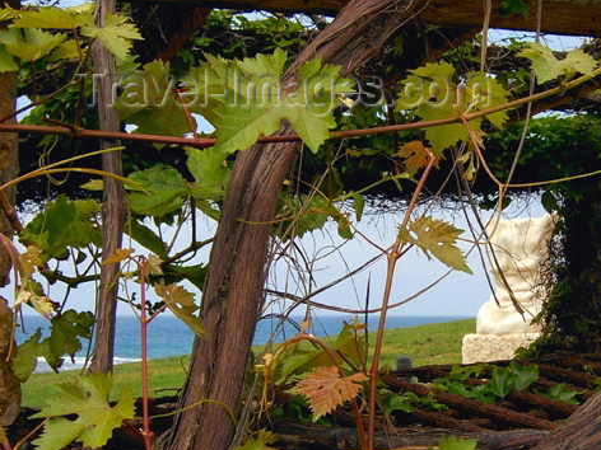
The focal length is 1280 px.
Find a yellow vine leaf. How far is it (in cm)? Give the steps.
Pixel: (329, 389)
Opposite edges: (292, 390), (366, 378)
Apparent size = √((366 − 292)² + (390 − 378)²) = 75 px
True size ≈ 8.3 cm
Distance = focal length × true size ÷ apparent size = 1280 × 8.3 ÷ 75 = 141.7 cm
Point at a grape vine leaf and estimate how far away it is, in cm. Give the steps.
Pixel: (274, 102)
Opposite edges: (205, 111), (352, 89)
Apparent size = √((352 − 205)² + (111 − 89)²) = 149 px
True size ≈ 16.3 cm
Distance = focal length × true size ÷ apparent size = 1280 × 16.3 ÷ 149 = 140.0 cm
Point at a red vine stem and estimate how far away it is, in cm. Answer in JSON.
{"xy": [377, 351], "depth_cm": 145.0}
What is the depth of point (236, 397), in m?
1.55
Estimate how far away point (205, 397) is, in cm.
154.1
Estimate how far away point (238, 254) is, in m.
1.58
